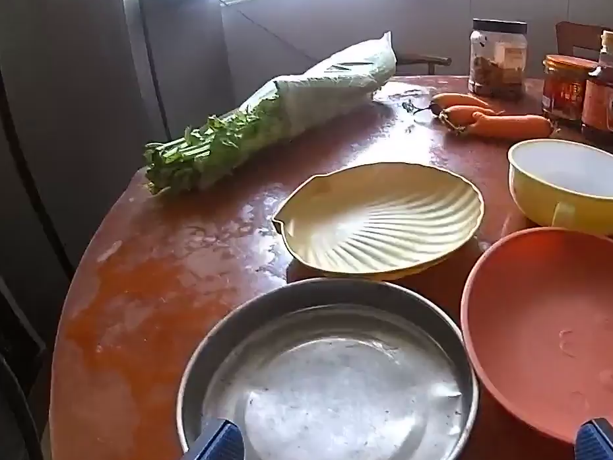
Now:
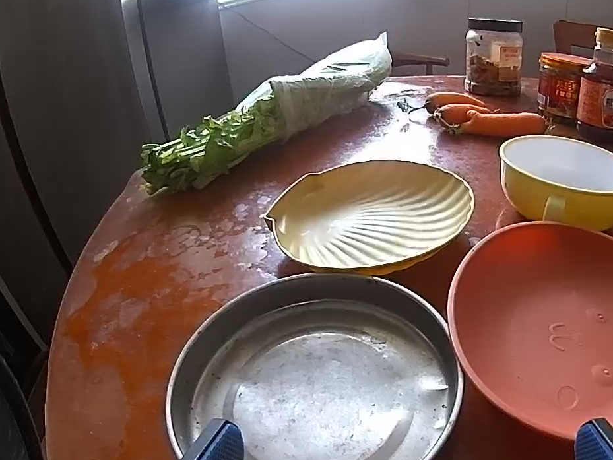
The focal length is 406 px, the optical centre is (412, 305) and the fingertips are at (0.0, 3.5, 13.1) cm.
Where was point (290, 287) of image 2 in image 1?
[299, 291]
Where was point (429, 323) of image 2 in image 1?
[442, 329]
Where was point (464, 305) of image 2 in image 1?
[477, 311]
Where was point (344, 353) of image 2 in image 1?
[356, 359]
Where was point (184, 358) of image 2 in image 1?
[194, 364]
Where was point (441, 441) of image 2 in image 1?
[457, 449]
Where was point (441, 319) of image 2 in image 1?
[454, 325]
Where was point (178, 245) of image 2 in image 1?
[184, 246]
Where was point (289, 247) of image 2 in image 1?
[298, 250]
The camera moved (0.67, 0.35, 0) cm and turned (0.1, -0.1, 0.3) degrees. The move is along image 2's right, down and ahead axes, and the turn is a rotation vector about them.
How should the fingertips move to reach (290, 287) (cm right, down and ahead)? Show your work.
Match in image 1: (299, 291)
Lens distortion: too large to triangulate
Depth by eye ≈ 21.9 cm
Right of the camera ≈ -6.8 cm
Down from the camera ≈ -1.0 cm
From the fingertips = (right, down, depth) − fingertips = (-6.8, -1.0, 21.9) − (0.0, 3.5, 13.1) = (-6.8, -4.5, 8.8) cm
Between the fingers? no
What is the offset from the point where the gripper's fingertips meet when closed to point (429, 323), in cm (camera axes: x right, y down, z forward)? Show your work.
Match in image 1: (442, 329)
Lens distortion: small
Corrected for the turn = (442, 329) rotated by (-0.1, 0.1, -0.3) degrees = (443, 330)
Disparity in x = 443 − 429 = 14 px
Pixels from centre = 443 − 412 = 31 px
Depth = (focal length × move right − pixels from centre × move ahead) ÷ disparity = (406 × 0.67 − 31 × 0) ÷ 14 = (272.02 − 0) ÷ 14 = 272.02 ÷ 14 = 19.4 cm
Right of the camera = (x − centre x) × depth ÷ focal length = (429 − 412) × 19.4 ÷ 406 = 0.8 cm
Down from the camera = (y − centre y) × depth ÷ focal length = (323 − 305) × 19.4 ÷ 406 = 0.9 cm
From the fingertips = (right, down, depth) − fingertips = (0.8, 0.9, 19.4) − (0.0, 3.5, 13.1) = (0.8, -2.6, 6.3) cm
Between the fingers? no
